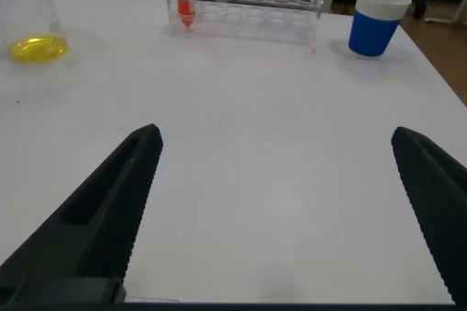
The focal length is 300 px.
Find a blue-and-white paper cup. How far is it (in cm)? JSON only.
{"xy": [380, 12], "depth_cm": 42.5}
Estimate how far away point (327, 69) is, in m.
0.457
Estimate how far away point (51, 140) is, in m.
0.306
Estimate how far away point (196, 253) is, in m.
0.235
